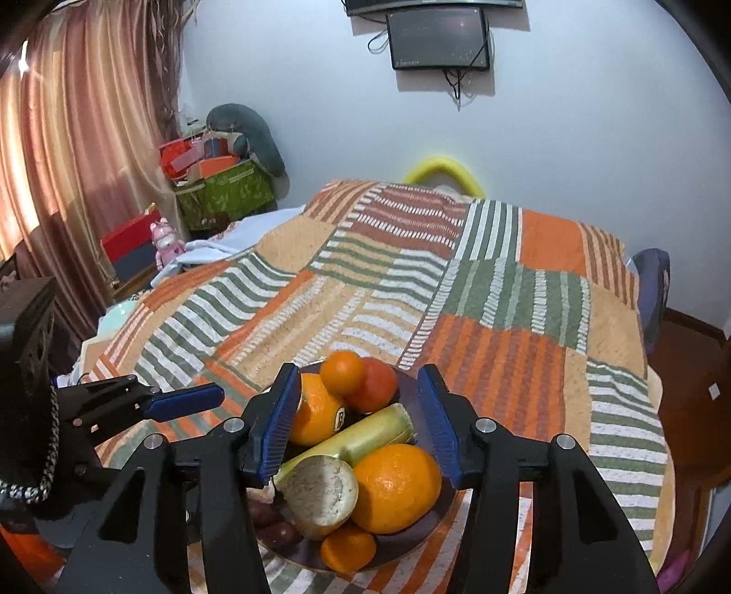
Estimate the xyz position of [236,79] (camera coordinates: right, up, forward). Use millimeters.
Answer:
(-721, 1333, 1178)

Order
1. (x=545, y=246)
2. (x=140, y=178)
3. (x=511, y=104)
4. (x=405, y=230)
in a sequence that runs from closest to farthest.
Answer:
(x=545, y=246), (x=405, y=230), (x=511, y=104), (x=140, y=178)

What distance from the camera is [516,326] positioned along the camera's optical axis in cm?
28.6

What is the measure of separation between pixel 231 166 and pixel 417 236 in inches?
51.54

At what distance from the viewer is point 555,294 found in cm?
29.8

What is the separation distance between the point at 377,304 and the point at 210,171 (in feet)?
4.412

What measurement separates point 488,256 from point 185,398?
0.404m

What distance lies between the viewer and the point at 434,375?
10.7 cm

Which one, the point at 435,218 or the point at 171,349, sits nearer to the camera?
the point at 171,349

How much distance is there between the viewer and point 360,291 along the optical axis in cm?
37.8

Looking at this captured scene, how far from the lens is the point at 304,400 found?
20.6 centimetres

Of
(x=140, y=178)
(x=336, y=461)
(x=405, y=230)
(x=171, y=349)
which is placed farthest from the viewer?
(x=140, y=178)

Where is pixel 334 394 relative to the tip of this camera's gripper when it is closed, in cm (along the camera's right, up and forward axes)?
(-1.9, -3.4, 8.2)

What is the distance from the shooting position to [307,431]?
197 millimetres

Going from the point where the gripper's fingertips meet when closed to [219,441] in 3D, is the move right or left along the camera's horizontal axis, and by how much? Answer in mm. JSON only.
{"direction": "left", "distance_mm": 41}

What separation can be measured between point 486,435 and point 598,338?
1.069 feet

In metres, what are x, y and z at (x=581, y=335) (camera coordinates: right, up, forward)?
(0.272, -0.039, 0.263)

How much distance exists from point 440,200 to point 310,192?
1186 mm

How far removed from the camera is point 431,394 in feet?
0.322

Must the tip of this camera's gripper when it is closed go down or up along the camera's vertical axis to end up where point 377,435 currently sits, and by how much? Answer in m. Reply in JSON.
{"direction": "down", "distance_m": 0.060}

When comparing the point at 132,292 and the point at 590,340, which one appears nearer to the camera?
the point at 590,340

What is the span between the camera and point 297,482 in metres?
0.106

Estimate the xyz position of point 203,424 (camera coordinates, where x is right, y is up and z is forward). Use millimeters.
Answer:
(-158, -124, 238)

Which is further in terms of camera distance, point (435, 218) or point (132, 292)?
point (132, 292)

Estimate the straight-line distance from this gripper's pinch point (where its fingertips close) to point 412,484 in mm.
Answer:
77

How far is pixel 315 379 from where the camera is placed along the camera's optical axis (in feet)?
0.729

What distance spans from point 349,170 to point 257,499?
1.426 m
